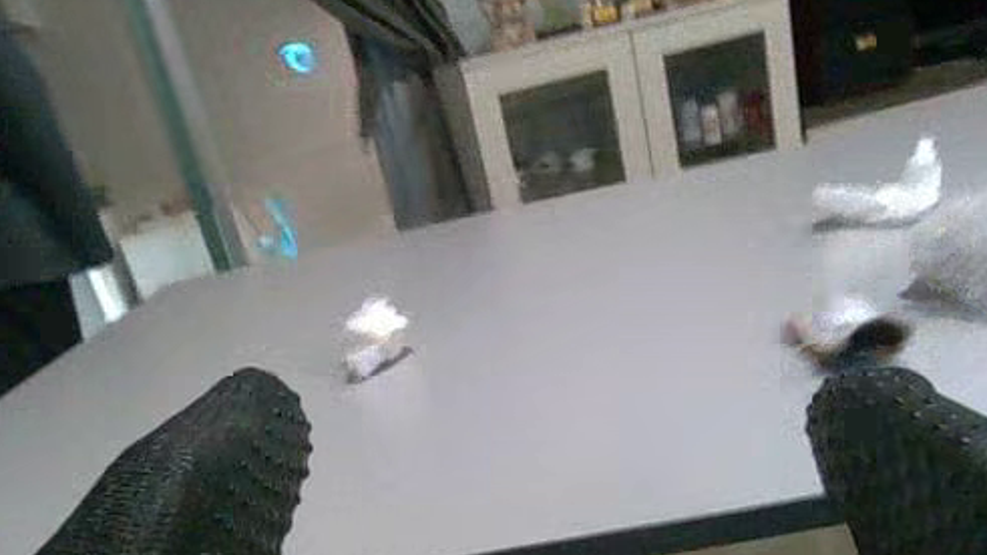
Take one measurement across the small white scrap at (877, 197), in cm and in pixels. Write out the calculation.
Physical span ≈ 9.0 cm
Edge pixels: (826, 222), (941, 168)
Span in pixels = √((941 - 826)² + (222 - 168)²) = 127 px
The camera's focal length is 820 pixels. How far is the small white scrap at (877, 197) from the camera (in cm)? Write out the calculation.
Depth = focal length · physical span / span in pixels = 820 · 9.0 / 127 = 58.1 cm
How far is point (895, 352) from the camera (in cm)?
36.8
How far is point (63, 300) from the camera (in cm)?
93.4
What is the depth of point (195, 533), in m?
0.07
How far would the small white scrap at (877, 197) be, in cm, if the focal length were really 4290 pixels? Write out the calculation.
Depth = focal length · physical span / span in pixels = 4290 · 9.0 / 127 = 304.0 cm
